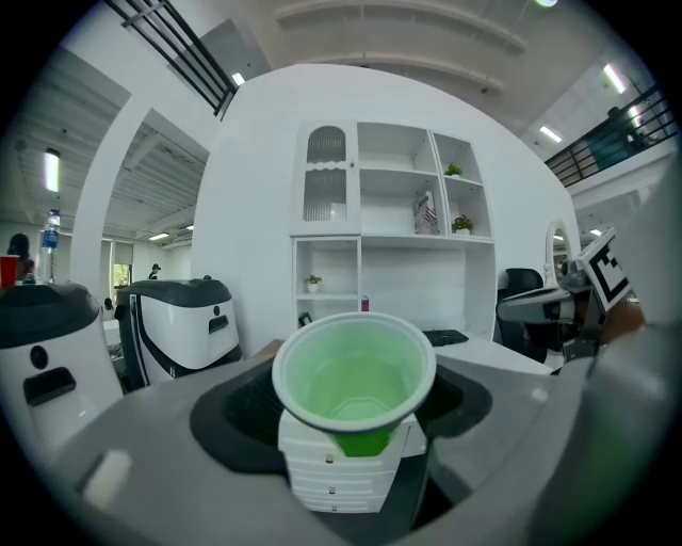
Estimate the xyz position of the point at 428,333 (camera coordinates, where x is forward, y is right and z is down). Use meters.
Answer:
(0.776, 0.464, 0.319)

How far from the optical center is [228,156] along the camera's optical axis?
103.2cm

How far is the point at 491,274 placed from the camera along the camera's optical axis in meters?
0.646

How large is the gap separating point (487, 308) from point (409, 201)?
0.739 metres

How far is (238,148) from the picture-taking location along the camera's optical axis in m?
1.021

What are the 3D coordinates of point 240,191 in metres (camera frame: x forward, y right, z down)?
(1.003, -0.762, -0.617)

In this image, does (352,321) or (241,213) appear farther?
(241,213)

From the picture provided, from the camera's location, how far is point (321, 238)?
63.6cm

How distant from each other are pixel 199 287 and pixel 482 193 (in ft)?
4.923

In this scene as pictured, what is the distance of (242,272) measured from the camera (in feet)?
3.239

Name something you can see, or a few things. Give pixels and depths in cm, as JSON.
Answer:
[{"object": "cup", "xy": [354, 383], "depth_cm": 11.3}]

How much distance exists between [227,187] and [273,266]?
2.608ft

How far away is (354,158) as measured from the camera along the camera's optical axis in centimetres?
62.3

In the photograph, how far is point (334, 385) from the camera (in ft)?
0.362

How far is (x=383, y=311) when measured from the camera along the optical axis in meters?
0.887

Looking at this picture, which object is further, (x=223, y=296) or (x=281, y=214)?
(x=281, y=214)

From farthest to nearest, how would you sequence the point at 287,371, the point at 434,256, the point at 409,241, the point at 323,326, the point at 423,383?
the point at 434,256 > the point at 409,241 > the point at 323,326 > the point at 287,371 > the point at 423,383
